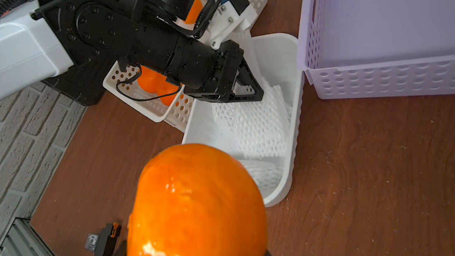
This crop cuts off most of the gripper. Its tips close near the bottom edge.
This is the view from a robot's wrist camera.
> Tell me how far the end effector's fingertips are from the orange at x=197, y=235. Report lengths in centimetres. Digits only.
3.6
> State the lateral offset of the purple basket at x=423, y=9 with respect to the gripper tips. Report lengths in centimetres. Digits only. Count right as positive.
30.6
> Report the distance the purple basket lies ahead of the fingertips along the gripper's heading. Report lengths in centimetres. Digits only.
28.5
